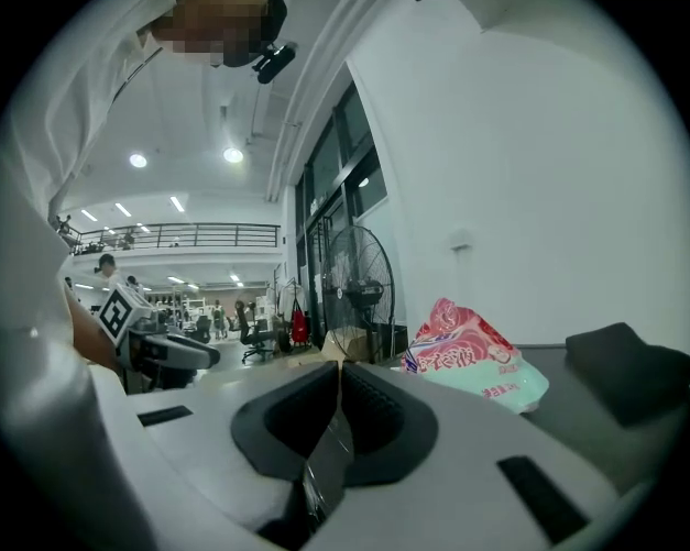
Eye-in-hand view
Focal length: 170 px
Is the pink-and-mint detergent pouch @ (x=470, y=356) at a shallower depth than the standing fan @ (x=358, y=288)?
Yes.
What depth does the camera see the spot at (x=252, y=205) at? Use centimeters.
513.7 centimeters.
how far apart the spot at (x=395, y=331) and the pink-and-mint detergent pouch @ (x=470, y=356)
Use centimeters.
138.5 centimeters.
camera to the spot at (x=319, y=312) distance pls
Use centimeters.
330.2 centimeters.
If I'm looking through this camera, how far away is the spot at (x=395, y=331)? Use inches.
57.2 inches.
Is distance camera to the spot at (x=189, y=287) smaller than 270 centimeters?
No.
